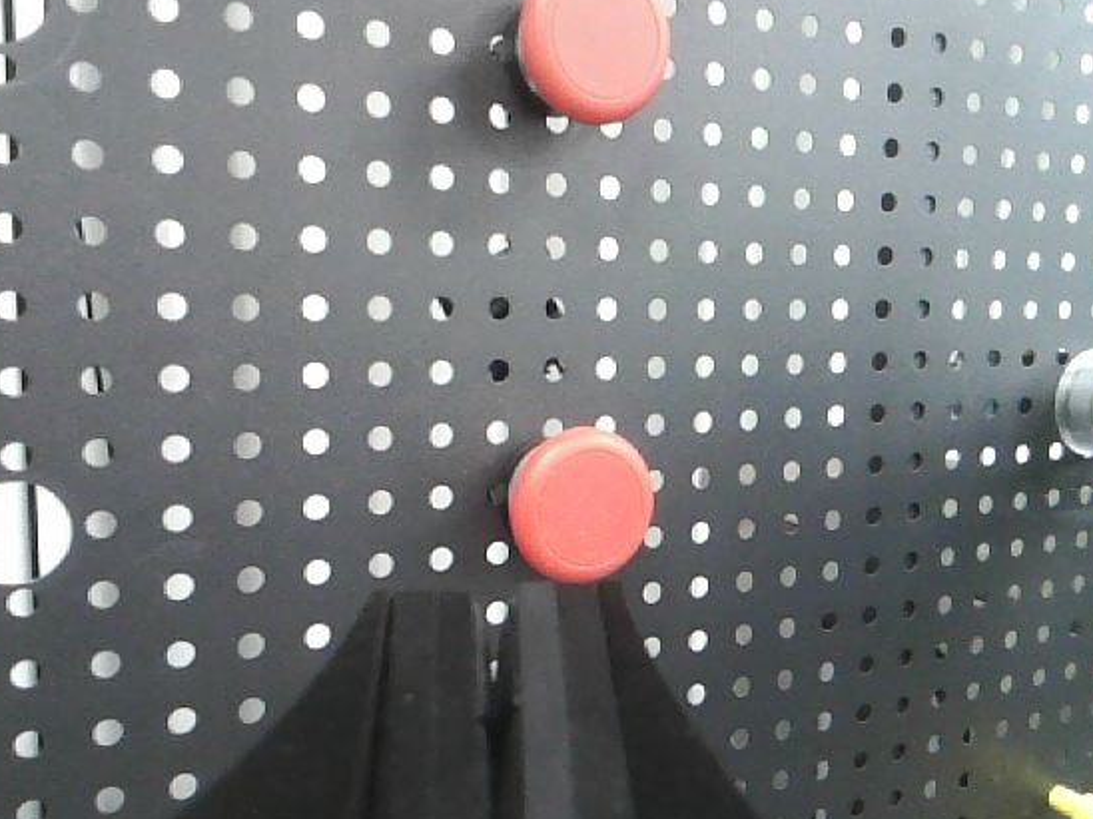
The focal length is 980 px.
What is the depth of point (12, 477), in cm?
21.1
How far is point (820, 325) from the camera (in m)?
0.290
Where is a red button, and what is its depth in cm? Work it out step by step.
Location: (579, 509)
Endpoints: (507, 505), (653, 505)
Span in pixels = 653 - 507 = 146 px
Real span ≈ 3.7 cm
Distance from the camera = focal length · real span / span in pixels = 980 · 3.7 / 146 = 24.8 cm
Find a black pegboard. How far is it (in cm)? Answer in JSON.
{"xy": [238, 268], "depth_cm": 22.3}
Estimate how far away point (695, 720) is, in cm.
28.8
